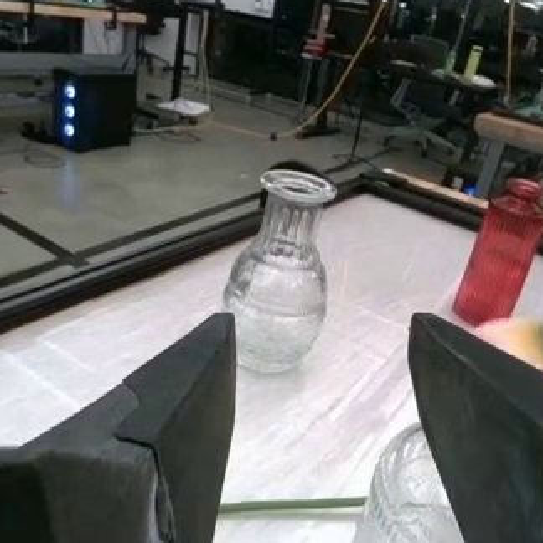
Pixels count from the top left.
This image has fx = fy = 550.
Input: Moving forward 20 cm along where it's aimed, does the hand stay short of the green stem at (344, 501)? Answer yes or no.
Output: No.
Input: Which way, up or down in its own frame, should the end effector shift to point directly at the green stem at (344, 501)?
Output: Down.
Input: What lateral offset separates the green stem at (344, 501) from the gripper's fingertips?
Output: Right: 2.7 cm.
